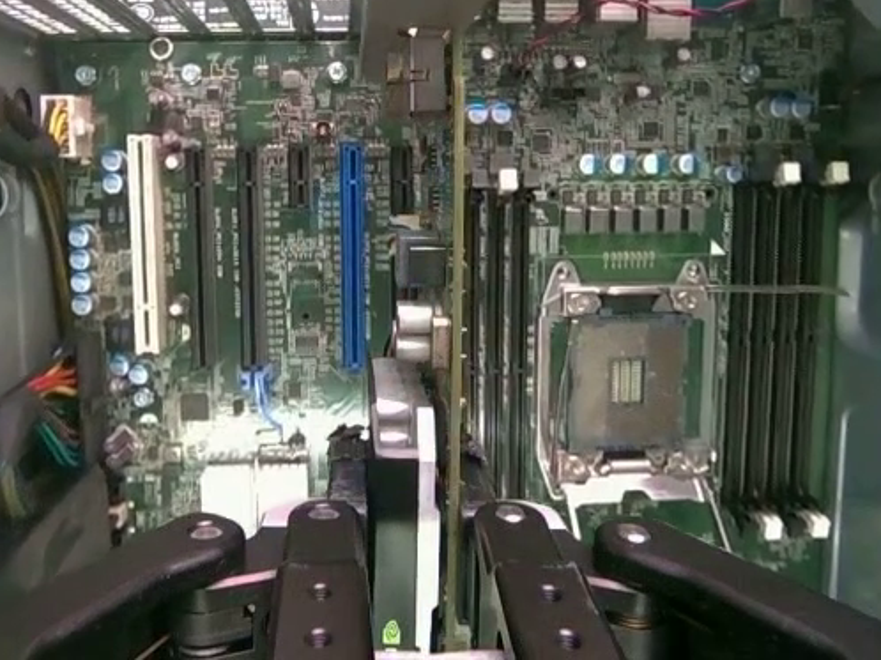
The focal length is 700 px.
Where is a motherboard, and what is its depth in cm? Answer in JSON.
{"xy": [648, 216], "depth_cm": 28.3}
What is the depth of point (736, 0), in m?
0.276
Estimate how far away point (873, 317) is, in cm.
27.6
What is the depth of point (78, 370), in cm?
26.3
